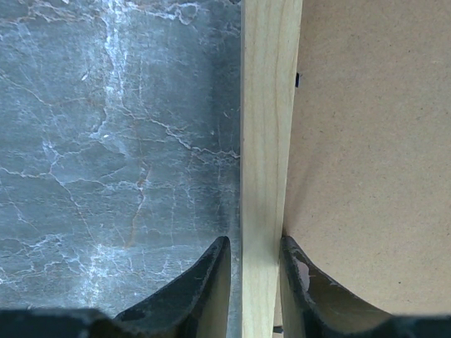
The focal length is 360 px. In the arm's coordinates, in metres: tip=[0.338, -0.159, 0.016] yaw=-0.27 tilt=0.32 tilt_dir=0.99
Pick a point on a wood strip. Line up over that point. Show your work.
Wood strip: pixel (271, 16)
Where the gripper would land: (253, 241)
Gap right in the image ≈ 0.006 m
Gap up in the image ≈ 0.085 m
Image right, in the arm's axes = (cos(yaw), sin(yaw)) = (cos(-0.27), sin(-0.27)) = (0.964, -0.267)
Image up, in the arm's axes = (-sin(yaw), cos(yaw)) = (0.267, 0.964)
Move = gap right · image right + gap up · image up = 0.006 · (0.964, -0.267) + 0.085 · (0.267, 0.964) = (0.028, 0.080) m
New position = tip + move = (0.338, -0.159) + (0.028, 0.080) = (0.366, -0.079) m
Distance to move = √(0.028² + 0.080²) = 0.085 m
Already lined up (within 0.02 m)? 0.085 ≥ 0.02, so no
